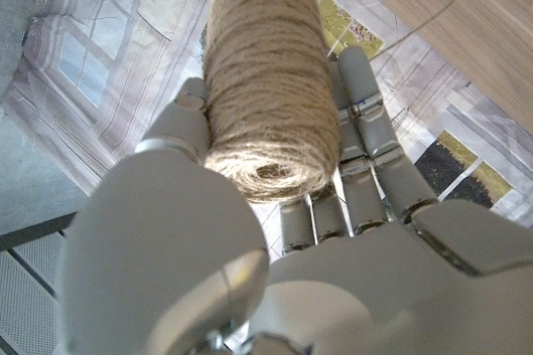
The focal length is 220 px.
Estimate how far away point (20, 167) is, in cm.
93.3
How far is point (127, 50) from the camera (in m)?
0.58
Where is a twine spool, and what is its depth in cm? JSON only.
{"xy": [273, 112], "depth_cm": 8.6}
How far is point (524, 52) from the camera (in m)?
0.28
